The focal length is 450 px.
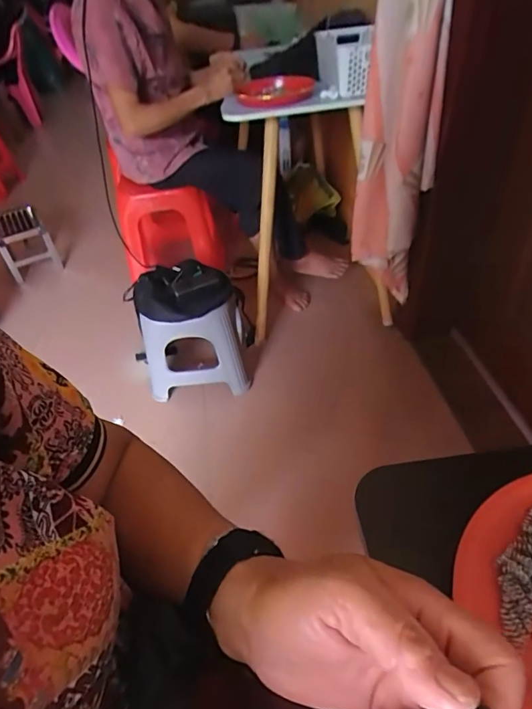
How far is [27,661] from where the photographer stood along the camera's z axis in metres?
0.18

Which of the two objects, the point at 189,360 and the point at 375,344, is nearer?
the point at 189,360

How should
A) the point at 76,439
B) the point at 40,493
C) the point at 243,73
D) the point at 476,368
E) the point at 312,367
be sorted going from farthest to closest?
the point at 312,367 → the point at 476,368 → the point at 243,73 → the point at 76,439 → the point at 40,493

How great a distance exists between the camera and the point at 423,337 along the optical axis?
1.65 m

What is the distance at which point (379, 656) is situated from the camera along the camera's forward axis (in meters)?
0.17

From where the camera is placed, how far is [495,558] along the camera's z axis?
0.27m

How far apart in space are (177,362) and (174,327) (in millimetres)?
387

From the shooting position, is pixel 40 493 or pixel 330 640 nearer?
pixel 330 640

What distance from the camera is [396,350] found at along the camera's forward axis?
5.563ft

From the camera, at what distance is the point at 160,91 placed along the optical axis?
1255 mm

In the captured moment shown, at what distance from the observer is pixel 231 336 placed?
1.32 meters

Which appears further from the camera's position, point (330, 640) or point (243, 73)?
point (243, 73)

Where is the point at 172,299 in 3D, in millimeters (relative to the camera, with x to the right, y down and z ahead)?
(-255, -150, 1229)

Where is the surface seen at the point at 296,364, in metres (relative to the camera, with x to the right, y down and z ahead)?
(0.130, 0.042, 1.952)

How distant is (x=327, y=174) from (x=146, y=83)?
2.981 feet

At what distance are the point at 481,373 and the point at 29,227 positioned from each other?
73.19 inches

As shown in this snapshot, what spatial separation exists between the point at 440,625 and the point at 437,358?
1542 millimetres

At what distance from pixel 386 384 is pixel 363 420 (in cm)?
20.2

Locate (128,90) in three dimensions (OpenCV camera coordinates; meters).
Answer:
(-0.340, -0.654, 1.126)

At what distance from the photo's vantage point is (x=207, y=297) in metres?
1.25

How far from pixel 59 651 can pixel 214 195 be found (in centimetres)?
151.4

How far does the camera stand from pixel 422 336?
5.420 ft

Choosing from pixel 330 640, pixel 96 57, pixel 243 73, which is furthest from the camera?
pixel 243 73
